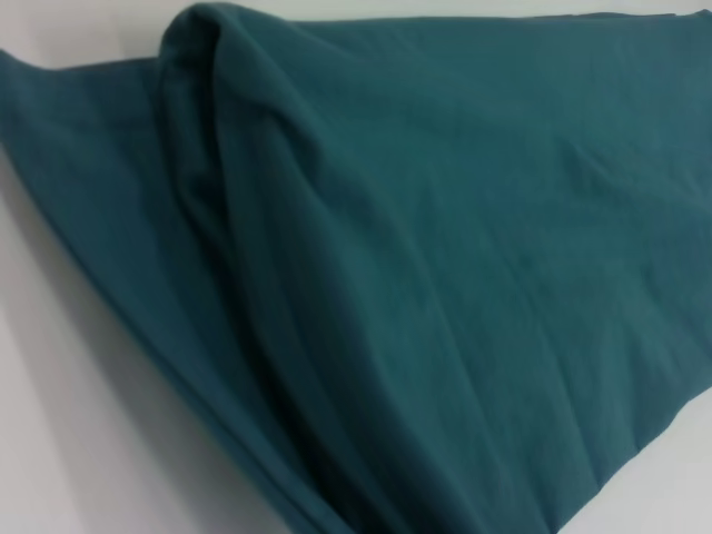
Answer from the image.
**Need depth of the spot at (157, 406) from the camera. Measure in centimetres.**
20.0 cm.

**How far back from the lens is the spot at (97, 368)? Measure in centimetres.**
19.4 cm.

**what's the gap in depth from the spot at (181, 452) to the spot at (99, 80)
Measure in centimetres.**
3.2 cm.

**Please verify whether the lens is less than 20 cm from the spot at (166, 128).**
No.

